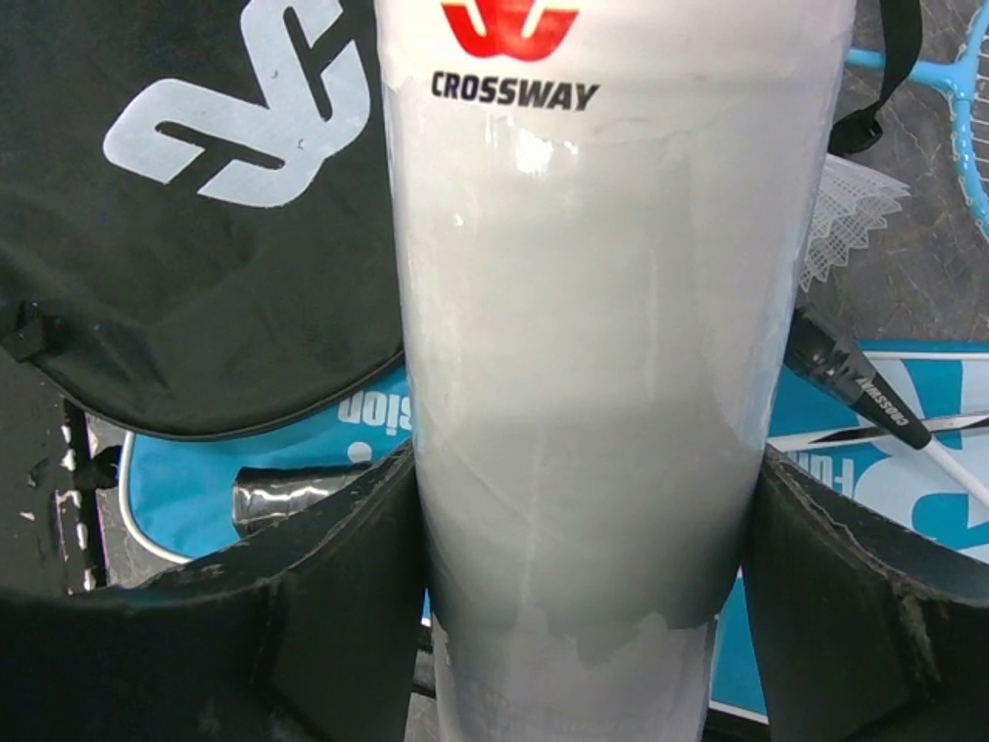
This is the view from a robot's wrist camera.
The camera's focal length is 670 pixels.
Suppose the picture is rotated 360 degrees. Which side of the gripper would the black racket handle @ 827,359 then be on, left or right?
Right.
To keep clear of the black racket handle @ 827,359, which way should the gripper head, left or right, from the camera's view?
Left.
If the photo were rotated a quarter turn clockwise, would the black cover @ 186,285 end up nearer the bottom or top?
Top.
